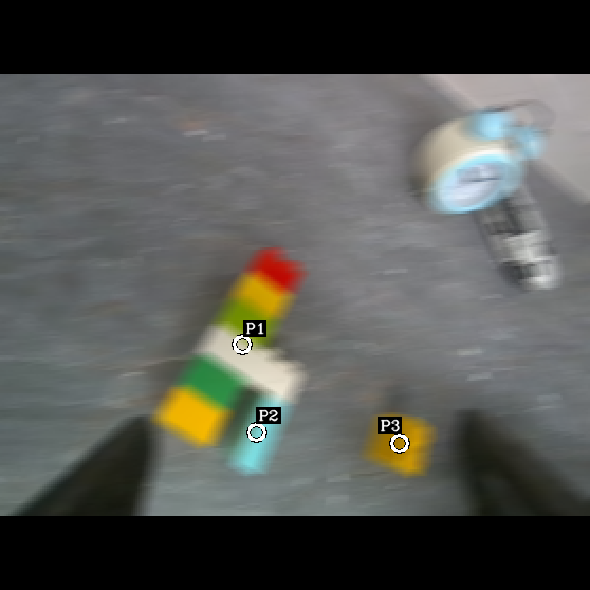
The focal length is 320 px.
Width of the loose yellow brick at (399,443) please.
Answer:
38 mm
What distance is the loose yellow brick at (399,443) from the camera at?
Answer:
225 mm
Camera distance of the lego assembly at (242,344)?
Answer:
200 mm
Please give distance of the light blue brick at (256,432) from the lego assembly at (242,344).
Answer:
49 mm
